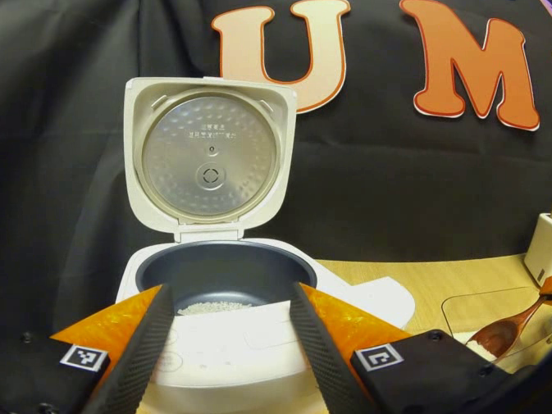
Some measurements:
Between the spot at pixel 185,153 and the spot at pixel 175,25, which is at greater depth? The spot at pixel 175,25.
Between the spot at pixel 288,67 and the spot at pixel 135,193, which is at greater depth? The spot at pixel 288,67.
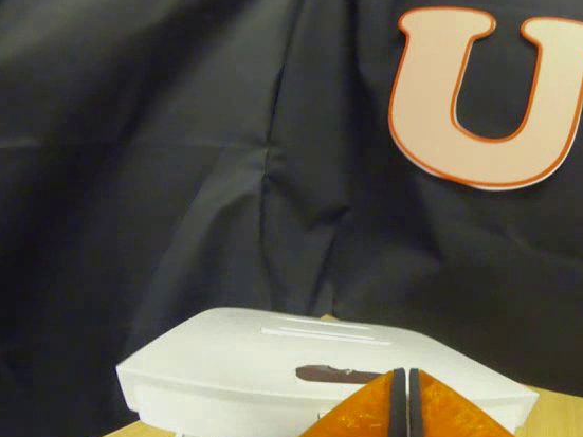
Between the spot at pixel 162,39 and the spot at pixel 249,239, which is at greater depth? The spot at pixel 249,239.
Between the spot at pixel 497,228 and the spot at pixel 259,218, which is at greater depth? The spot at pixel 259,218.
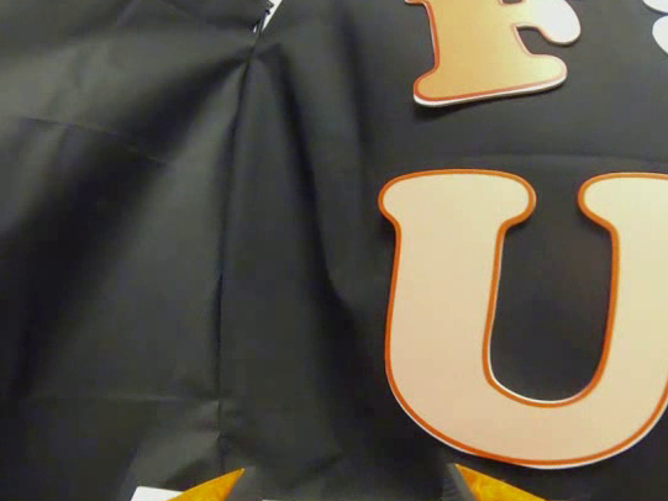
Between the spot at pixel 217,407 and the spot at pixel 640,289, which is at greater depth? The spot at pixel 217,407.
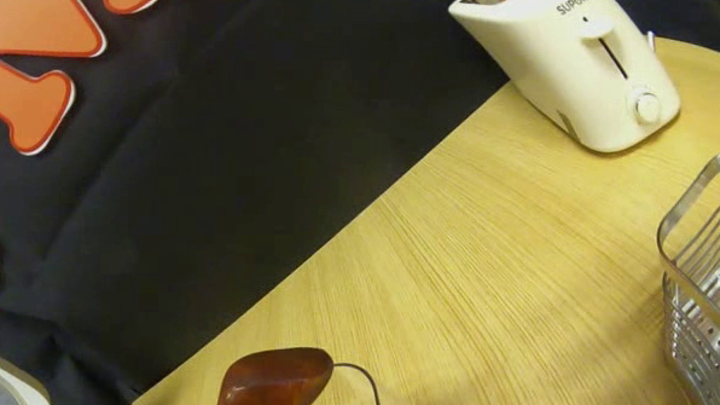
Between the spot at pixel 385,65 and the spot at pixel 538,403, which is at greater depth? The spot at pixel 385,65.
